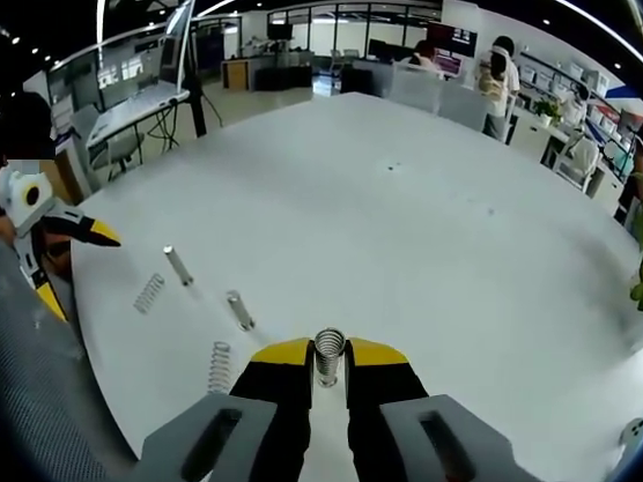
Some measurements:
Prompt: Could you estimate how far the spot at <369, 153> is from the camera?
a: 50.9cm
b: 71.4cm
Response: a: 50.9cm

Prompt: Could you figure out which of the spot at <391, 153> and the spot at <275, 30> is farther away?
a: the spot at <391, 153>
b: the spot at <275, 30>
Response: b: the spot at <275, 30>

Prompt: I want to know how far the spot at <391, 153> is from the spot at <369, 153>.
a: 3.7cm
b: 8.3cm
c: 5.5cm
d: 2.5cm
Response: c: 5.5cm

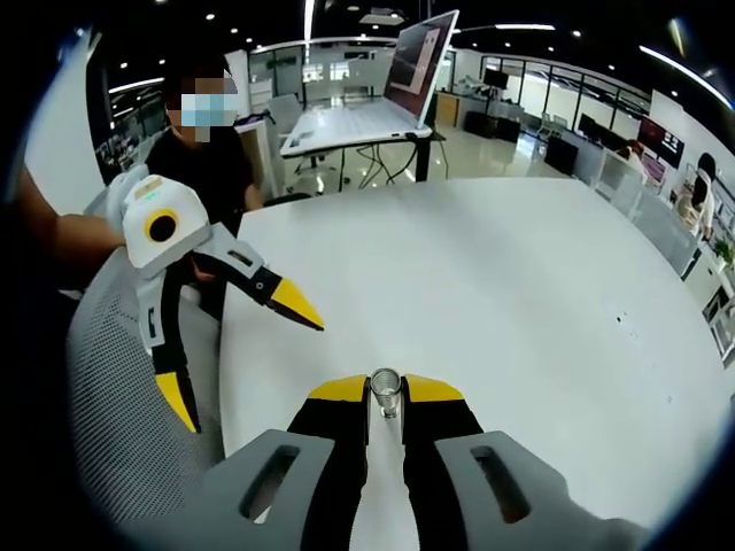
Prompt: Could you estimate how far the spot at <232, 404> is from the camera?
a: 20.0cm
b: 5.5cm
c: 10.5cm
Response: a: 20.0cm

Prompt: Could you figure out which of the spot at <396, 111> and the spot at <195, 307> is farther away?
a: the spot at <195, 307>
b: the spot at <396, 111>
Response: b: the spot at <396, 111>

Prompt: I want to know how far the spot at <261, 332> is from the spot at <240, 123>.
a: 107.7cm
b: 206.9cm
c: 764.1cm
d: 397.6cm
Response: b: 206.9cm

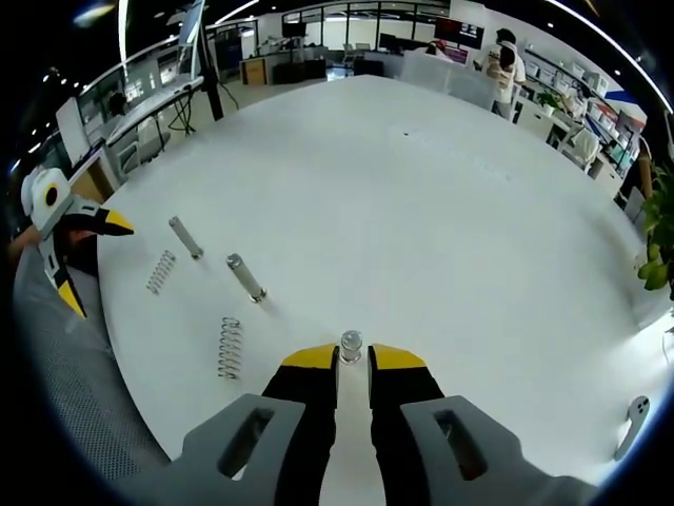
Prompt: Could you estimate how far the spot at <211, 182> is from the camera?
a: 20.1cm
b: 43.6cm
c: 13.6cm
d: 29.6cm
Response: d: 29.6cm

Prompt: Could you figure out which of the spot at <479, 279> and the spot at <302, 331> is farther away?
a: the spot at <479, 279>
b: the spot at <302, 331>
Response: a: the spot at <479, 279>

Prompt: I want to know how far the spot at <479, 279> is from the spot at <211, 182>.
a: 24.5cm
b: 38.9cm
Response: b: 38.9cm

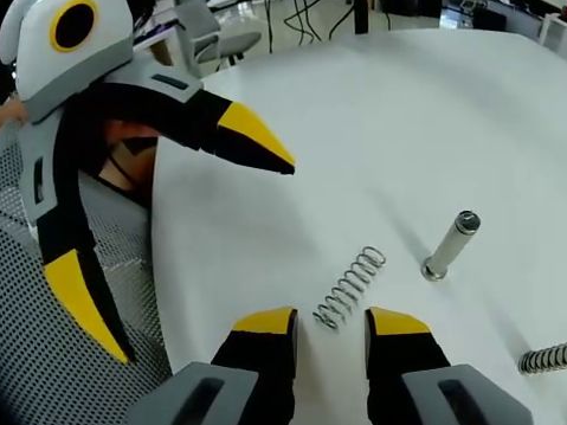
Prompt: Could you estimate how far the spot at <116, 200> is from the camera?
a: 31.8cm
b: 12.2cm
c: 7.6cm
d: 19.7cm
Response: d: 19.7cm

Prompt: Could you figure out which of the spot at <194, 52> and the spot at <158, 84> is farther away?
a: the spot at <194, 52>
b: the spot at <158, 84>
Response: a: the spot at <194, 52>

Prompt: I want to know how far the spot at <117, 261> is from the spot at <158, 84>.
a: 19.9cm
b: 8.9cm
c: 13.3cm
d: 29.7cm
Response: c: 13.3cm

